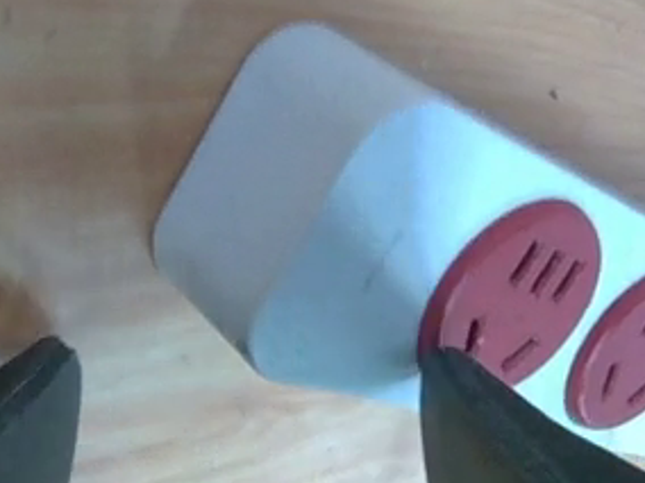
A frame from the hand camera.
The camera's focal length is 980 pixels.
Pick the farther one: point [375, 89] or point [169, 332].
Point [169, 332]
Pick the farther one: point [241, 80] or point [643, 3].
Point [643, 3]
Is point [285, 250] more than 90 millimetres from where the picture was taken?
Yes
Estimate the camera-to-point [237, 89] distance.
143 millimetres
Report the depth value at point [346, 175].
126 millimetres
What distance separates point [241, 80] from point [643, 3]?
88 millimetres
